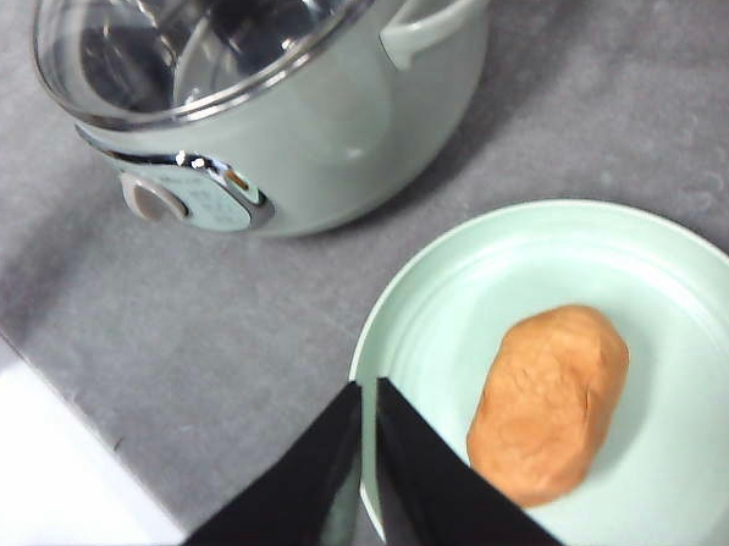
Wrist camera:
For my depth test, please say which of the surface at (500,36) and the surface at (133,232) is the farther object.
That would be the surface at (133,232).

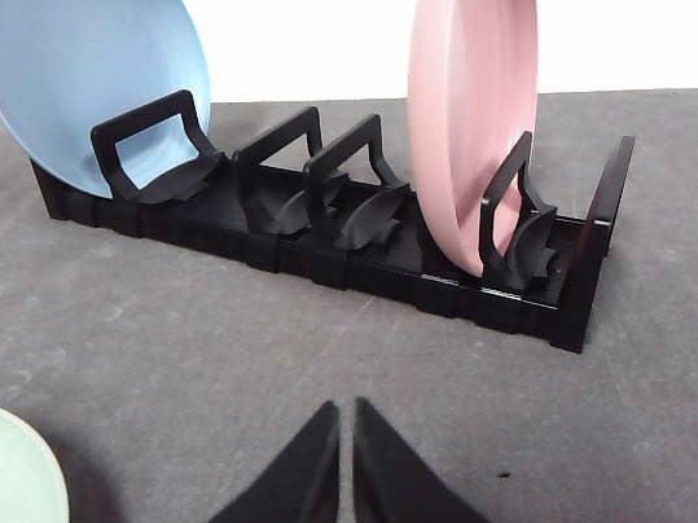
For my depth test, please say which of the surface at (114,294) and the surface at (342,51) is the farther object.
That would be the surface at (342,51).

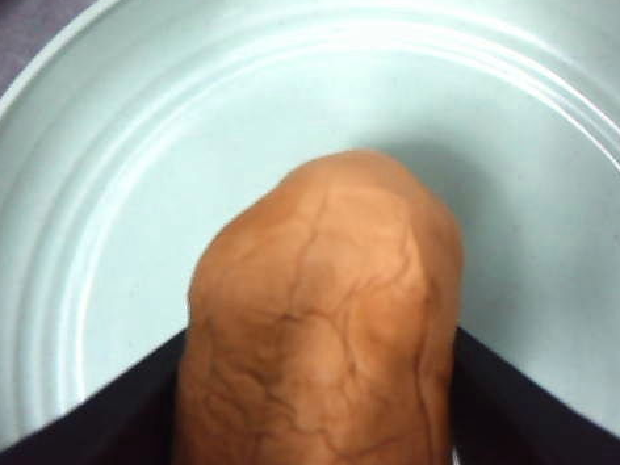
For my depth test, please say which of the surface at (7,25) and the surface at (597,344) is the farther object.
That would be the surface at (7,25).

